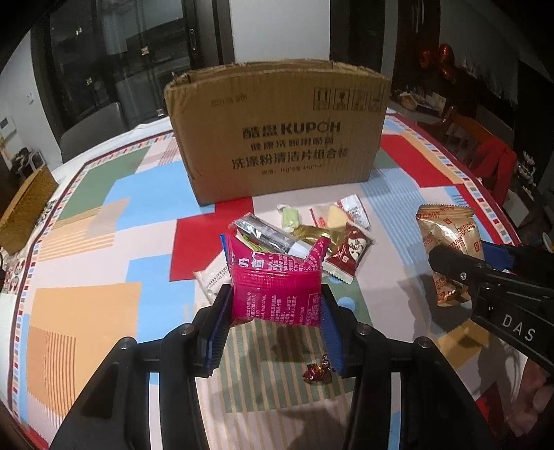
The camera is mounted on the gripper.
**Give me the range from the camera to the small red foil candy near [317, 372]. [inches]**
5.0 in

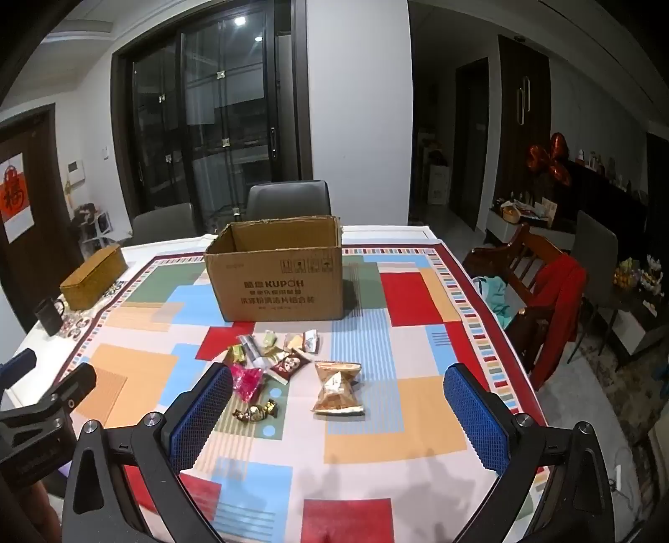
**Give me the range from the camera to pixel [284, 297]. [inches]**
17.1 in

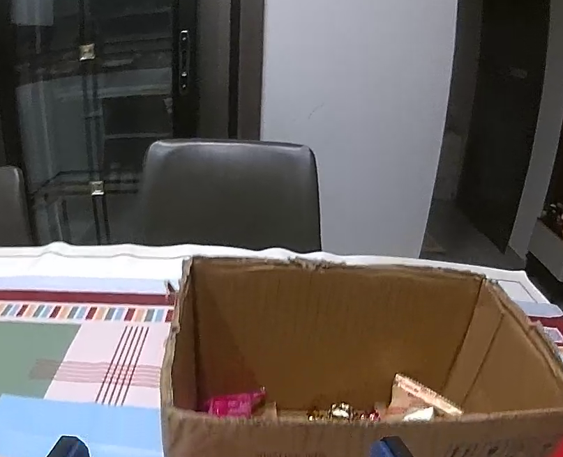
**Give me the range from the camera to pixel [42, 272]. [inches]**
21.8 in

